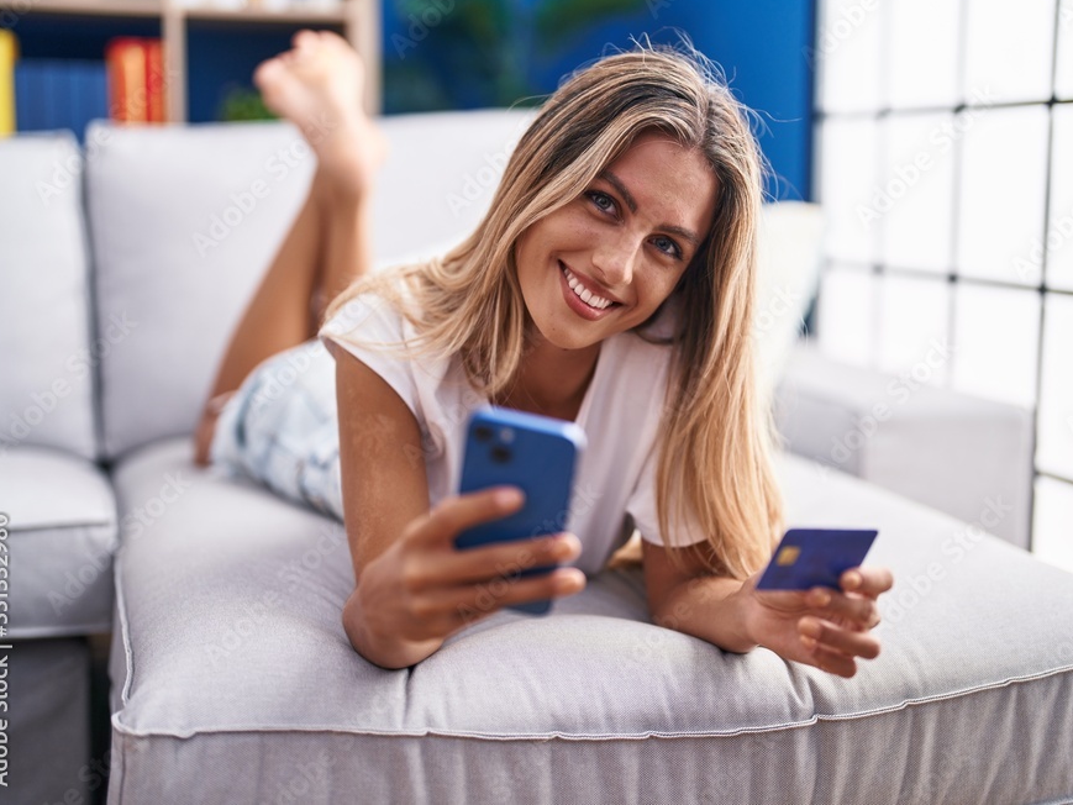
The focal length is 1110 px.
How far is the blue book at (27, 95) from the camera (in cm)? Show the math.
Edge pixels: (25, 60), (27, 131)
Real size ≈ 17.7 cm
Size in the image = √((27 - 25)² + (131 - 60)²) = 71 px
Distance = focal length · real size / size in the image = 1110 · 17.7 / 71 = 276.7 cm
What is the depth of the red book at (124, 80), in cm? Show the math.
Edge pixels: (126, 37), (127, 124)
Real size ≈ 22.3 cm
Size in the image = √((127 - 126)² + (124 - 37)²) = 87 px
Distance = focal length · real size / size in the image = 1110 · 22.3 / 87 = 284.5 cm
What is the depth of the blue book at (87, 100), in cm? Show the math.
Edge pixels: (80, 60), (80, 142)
Real size ≈ 20.9 cm
Size in the image = 142 - 60 = 82 px
Distance = focal length · real size / size in the image = 1110 · 20.9 / 82 = 282.9 cm
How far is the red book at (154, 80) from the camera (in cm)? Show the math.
Edge pixels: (153, 38), (157, 123)
Real size ≈ 22.0 cm
Size in the image = √((157 - 153)² + (123 - 38)²) = 85 px
Distance = focal length · real size / size in the image = 1110 · 22.0 / 85 = 287.3 cm
